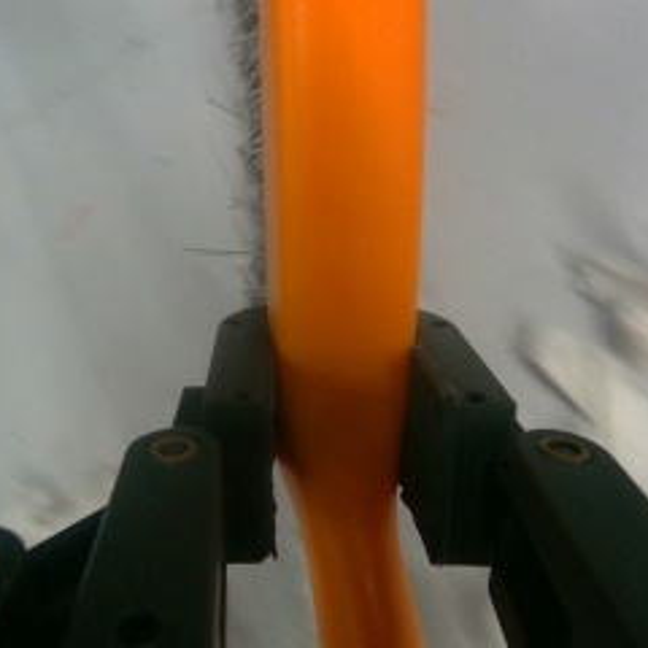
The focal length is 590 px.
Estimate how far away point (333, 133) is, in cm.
8.2
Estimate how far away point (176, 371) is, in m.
0.16
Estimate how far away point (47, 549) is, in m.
0.07
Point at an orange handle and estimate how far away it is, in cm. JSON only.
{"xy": [341, 47], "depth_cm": 7.9}
